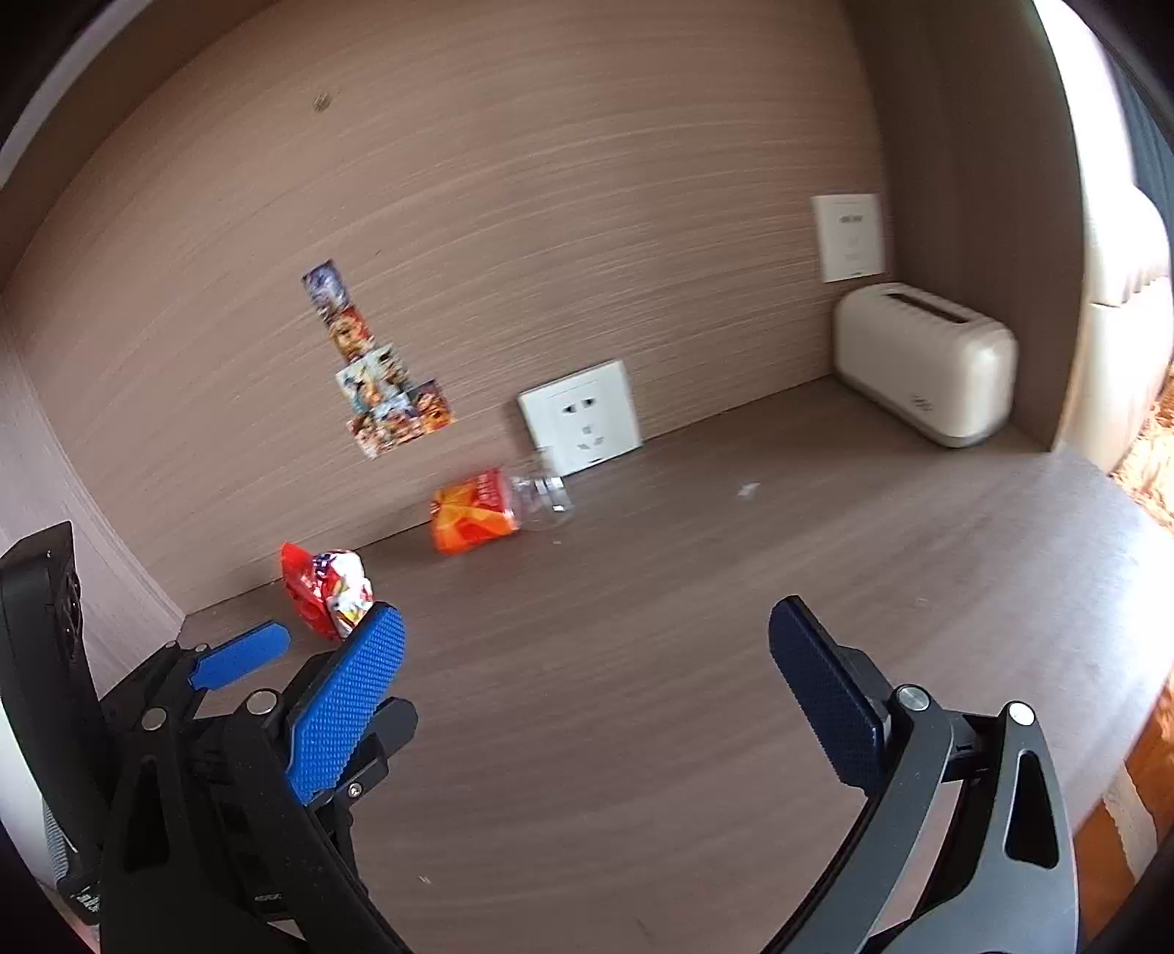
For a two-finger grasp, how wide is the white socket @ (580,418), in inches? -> 3.5in
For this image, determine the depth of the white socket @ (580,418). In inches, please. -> 14.5in
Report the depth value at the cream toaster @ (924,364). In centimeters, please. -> 27.4cm
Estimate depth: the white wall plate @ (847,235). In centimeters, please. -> 32.6cm
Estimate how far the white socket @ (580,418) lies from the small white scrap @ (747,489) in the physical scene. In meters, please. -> 0.145m
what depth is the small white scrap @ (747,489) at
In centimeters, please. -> 32.1cm
